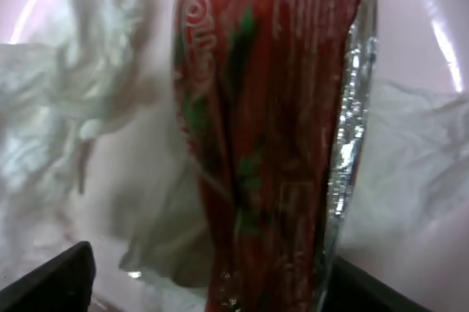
- L/R of the crinkled red wrapper near (x=270, y=129) w.r.t. gripper: Right
- the plate near (x=445, y=35) side relative to gripper (left/right): Right
- Wrist-cam up/down from the gripper's centerline toward the plate near (x=445, y=35): Up
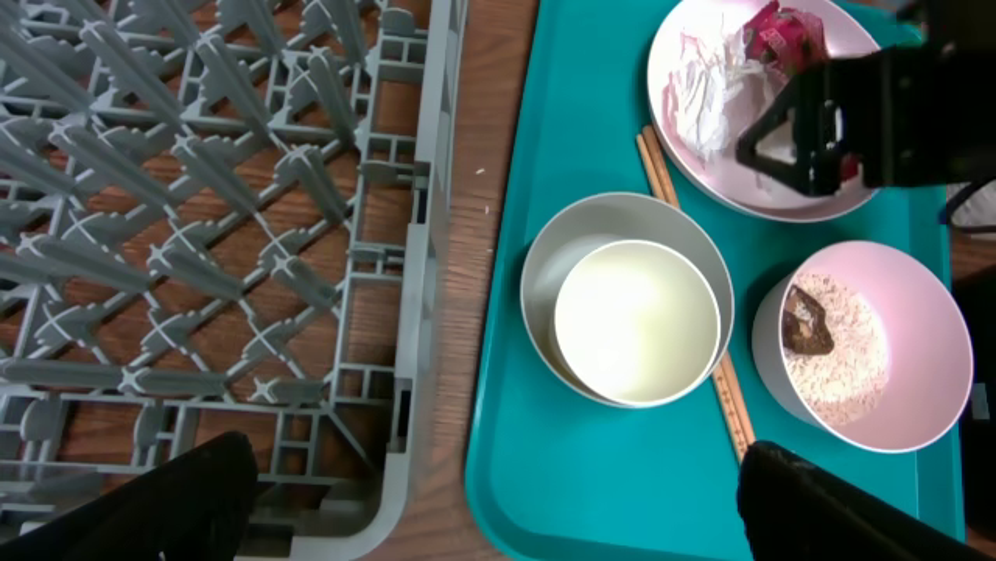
- L/R of the pink bowl near (x=853, y=343) w.r.t. gripper: Right
- the brown scrap near (x=810, y=320) side relative to gripper (left/right): Right
- Wrist-cam up/down from the gripper's centerline toward the paper near (x=710, y=94): Up
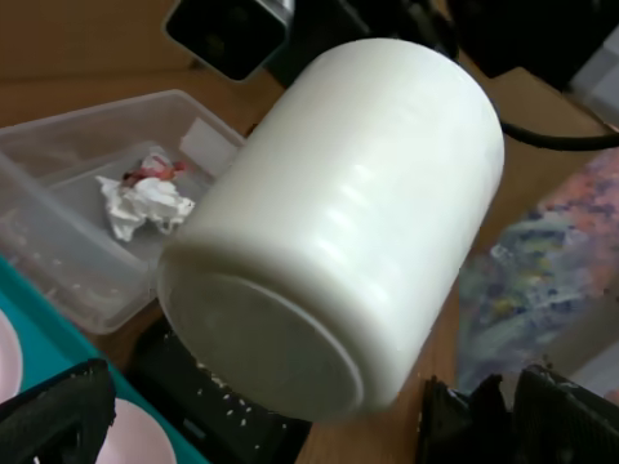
- Wrist-cam up/down from the gripper's centerline toward the cup near (x=341, y=219): Up
